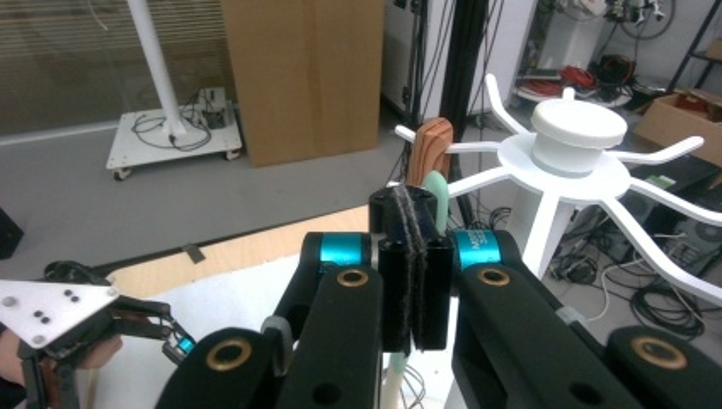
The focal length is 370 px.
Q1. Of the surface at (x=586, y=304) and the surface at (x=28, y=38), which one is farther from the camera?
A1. The surface at (x=28, y=38)

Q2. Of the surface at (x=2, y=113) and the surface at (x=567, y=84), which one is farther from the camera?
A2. The surface at (x=567, y=84)

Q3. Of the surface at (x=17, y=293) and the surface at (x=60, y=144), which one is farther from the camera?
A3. The surface at (x=60, y=144)

